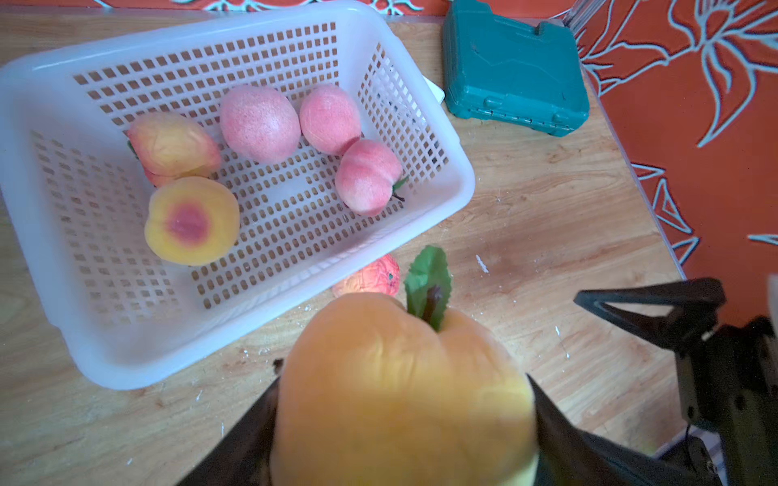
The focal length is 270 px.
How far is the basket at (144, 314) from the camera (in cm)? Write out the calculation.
True span: about 26.8 cm
Edges: (147, 32), (295, 305)
Span in the image = sqrt((295 - 147)^2 + (305 - 32)^2) = 311 px
Distance from the camera = focal length * true span / span in the image = 270 * 26.8 / 311 = 23.3 cm
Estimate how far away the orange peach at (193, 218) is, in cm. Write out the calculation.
True span: about 7.8 cm
Edges: (185, 264), (201, 177)
Span in the image = sqrt((201 - 185)^2 + (264 - 177)^2) = 88 px
Distance from the camera = focal length * true span / span in the image = 270 * 7.8 / 88 = 23.9 cm
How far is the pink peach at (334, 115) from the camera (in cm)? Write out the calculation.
True span: about 6.9 cm
Edges: (308, 141), (352, 98)
Span in the image = sqrt((352 - 308)^2 + (141 - 98)^2) = 62 px
Distance from the camera = focal length * true span / span in the image = 270 * 6.9 / 62 = 30.0 cm
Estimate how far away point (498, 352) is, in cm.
8.1
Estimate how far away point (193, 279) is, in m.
0.291
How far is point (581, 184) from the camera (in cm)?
47.6
